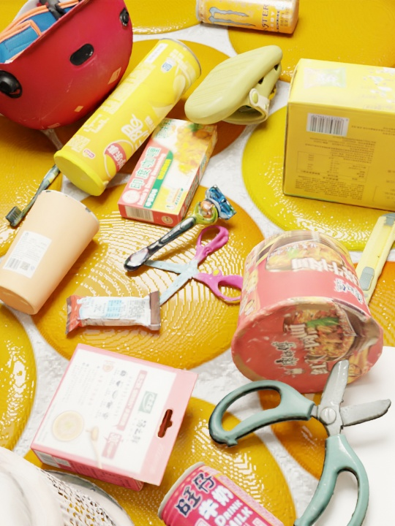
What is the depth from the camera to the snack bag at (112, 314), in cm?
71.1
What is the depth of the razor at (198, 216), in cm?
75.2
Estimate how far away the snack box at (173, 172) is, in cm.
82.6
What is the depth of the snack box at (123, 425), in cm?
63.1
